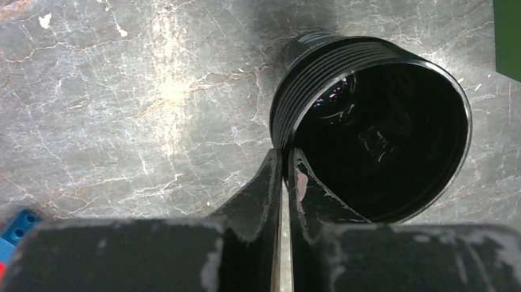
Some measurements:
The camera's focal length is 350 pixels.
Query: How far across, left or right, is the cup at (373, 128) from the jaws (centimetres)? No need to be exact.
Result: Right: 5 centimetres.
